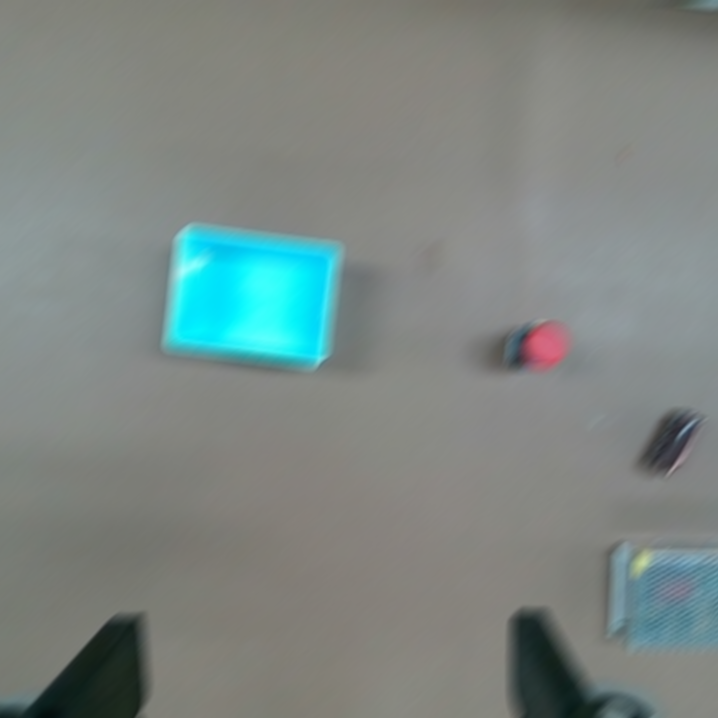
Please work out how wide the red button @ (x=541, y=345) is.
3.8 cm
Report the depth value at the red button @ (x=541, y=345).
56.8 cm
